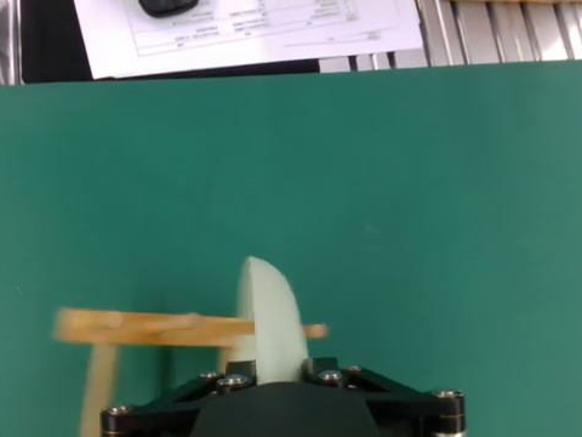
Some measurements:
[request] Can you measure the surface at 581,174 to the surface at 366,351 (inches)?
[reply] 11.0
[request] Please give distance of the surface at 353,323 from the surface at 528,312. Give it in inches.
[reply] 6.5
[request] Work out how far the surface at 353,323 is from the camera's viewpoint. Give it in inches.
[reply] 18.3
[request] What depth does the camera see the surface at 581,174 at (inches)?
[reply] 21.2
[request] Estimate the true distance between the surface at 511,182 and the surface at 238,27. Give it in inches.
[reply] 11.6
